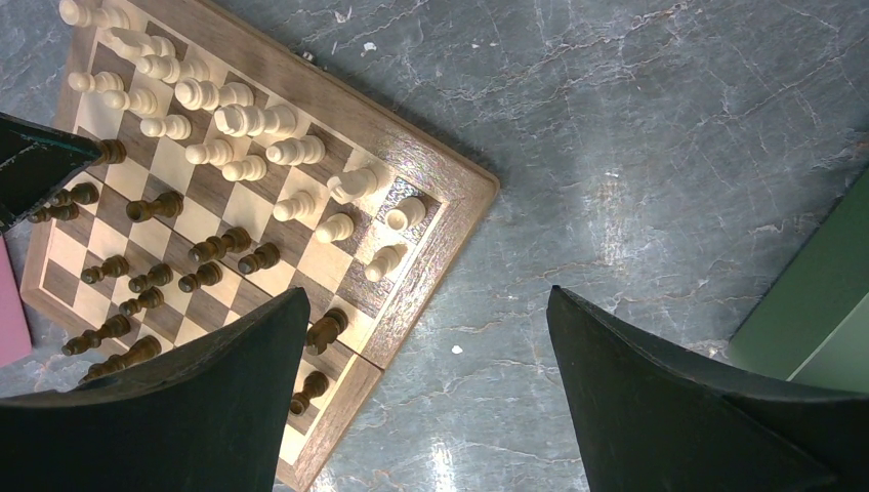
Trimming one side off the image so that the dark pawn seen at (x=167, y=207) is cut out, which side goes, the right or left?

left

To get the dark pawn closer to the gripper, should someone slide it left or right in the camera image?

right

